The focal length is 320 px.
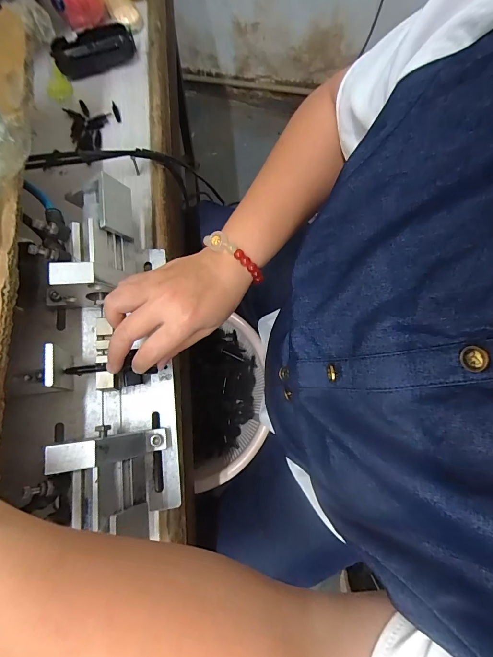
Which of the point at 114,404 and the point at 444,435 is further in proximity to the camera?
the point at 114,404

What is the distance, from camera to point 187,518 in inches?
14.55

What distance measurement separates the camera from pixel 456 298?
0.584 feet

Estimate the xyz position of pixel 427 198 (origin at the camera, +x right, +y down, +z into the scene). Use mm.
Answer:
(108, -78, 192)

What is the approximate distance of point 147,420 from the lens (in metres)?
0.330

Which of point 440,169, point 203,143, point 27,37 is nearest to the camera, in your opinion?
point 440,169

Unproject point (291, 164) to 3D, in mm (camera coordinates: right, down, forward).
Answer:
(45, -163, 319)

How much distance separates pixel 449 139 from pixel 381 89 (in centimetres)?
7.8

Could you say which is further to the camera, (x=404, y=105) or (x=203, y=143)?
(x=203, y=143)

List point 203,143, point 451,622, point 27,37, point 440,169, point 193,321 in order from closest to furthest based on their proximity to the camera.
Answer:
point 451,622, point 440,169, point 193,321, point 27,37, point 203,143

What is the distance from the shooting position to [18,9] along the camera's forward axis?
0.320 metres

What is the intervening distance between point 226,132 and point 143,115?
3.374ft

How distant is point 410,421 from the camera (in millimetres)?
197

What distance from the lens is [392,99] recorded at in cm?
19.7

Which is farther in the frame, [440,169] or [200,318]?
[200,318]

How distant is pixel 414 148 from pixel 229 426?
0.504m

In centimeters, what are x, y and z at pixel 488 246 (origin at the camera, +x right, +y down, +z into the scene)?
(12.1, -4.1, 16.0)

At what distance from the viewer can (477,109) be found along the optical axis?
0.559ft

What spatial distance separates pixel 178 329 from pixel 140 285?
0.168ft

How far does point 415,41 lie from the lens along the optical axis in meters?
0.190

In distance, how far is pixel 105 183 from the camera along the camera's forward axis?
1.045 feet

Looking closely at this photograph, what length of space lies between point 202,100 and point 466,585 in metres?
1.545

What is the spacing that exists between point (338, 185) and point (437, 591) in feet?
0.810
